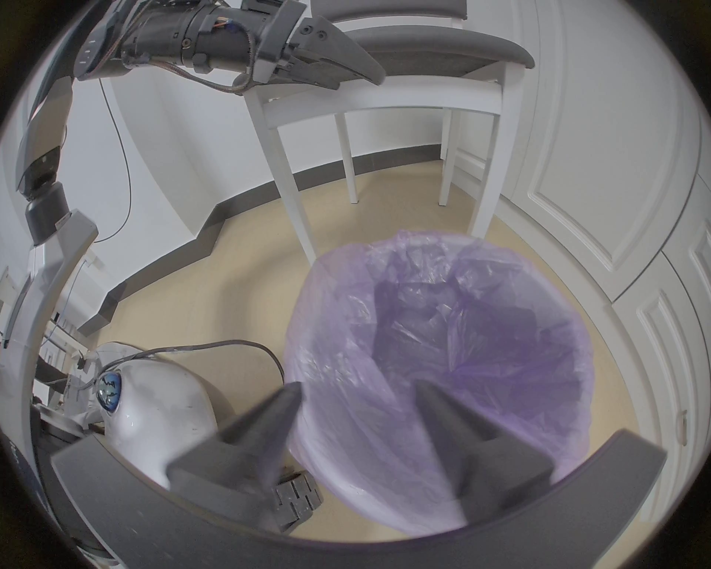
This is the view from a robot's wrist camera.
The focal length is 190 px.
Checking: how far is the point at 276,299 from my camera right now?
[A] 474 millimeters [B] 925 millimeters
[A] 474 millimeters
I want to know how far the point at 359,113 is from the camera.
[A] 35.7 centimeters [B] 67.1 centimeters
[B] 67.1 centimeters
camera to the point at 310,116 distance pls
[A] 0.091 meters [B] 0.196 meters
[B] 0.196 meters
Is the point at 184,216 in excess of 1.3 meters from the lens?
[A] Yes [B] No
[B] No
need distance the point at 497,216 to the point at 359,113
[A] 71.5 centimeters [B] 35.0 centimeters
[A] 71.5 centimeters
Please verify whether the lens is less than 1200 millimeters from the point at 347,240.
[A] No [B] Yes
[B] Yes
